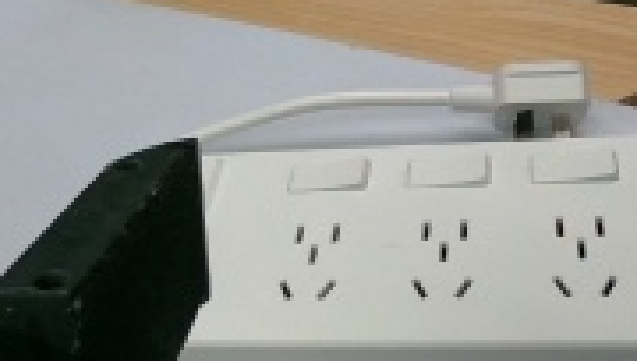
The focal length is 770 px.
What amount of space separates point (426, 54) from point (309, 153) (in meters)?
0.133

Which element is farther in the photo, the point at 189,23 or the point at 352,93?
the point at 189,23

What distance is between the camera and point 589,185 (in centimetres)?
25.4

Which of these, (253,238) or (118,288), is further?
(253,238)

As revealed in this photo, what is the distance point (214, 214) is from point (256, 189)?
1.8 cm

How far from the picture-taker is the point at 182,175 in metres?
0.095

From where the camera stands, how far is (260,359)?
0.811ft

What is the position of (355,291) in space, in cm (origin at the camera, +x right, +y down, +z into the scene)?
(1.2, 3.5, 24.7)

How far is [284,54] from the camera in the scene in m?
0.391

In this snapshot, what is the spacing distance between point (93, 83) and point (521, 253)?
0.847 feet

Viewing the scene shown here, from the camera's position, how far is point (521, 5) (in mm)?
413

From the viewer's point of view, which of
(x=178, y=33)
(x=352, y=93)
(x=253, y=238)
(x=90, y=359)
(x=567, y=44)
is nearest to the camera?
(x=90, y=359)

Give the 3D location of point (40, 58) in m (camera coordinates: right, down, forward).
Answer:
(-0.153, -0.069, 0.441)

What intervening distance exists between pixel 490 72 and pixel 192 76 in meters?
0.150

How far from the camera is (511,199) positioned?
258 mm

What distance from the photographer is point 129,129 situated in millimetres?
376

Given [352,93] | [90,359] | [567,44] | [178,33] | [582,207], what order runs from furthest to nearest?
[178,33], [567,44], [352,93], [582,207], [90,359]

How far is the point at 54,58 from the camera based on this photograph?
0.438m

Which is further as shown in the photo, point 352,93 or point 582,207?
point 352,93

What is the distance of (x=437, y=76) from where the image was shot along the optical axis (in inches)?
13.87

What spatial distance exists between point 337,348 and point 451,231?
5.3cm

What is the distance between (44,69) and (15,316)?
1.279ft

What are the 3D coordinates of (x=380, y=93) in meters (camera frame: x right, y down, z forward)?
(0.026, -0.035, 0.309)
